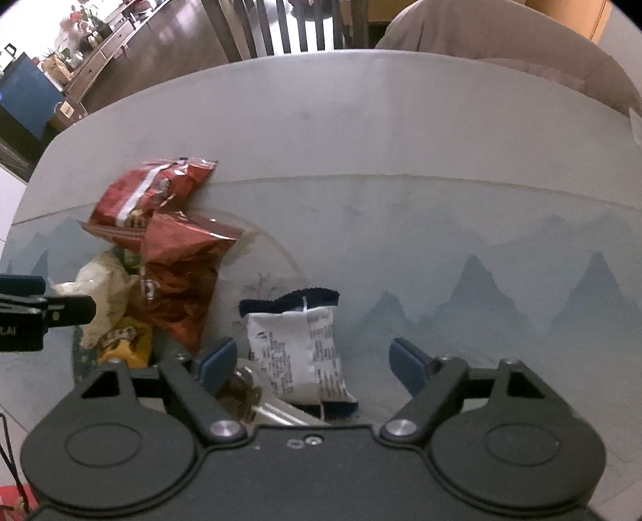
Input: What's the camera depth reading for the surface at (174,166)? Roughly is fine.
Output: 23 centimetres
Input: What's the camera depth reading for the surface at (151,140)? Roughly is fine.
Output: 27 centimetres
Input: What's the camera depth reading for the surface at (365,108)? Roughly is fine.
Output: 24 centimetres
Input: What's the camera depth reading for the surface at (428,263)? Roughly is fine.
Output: 19 centimetres
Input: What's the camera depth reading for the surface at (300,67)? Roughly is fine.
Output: 27 centimetres
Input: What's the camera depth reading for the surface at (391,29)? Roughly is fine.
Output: 40 centimetres
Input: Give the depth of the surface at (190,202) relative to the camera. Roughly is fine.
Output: 24 centimetres
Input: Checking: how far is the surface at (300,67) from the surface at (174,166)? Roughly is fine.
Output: 17 centimetres
